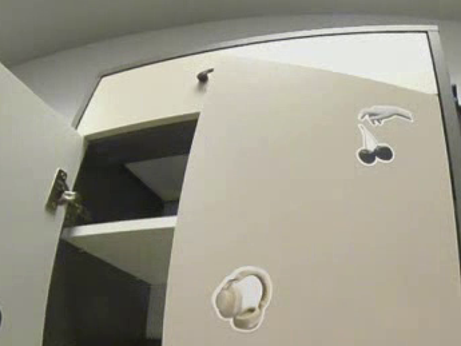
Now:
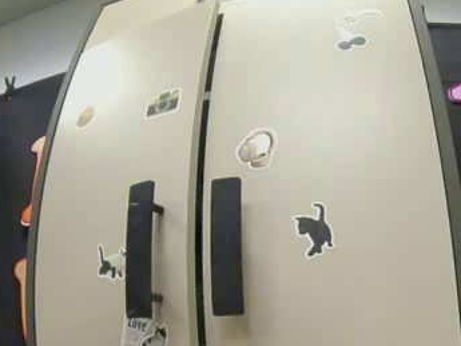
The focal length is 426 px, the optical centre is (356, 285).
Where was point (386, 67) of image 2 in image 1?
[414, 196]
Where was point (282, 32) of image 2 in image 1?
[293, 138]
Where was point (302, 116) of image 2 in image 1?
[307, 260]
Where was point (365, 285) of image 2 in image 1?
out of view
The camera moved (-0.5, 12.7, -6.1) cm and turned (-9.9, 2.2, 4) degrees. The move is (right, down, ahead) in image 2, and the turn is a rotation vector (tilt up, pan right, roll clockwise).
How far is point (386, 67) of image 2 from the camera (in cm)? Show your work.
Match in image 1: (414, 196)
Lens distortion: too large to triangulate
Estimated depth ≈ 45.9 cm
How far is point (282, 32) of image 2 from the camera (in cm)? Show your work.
Match in image 1: (293, 138)
Lens distortion: too large to triangulate
Estimated depth ≈ 46.9 cm
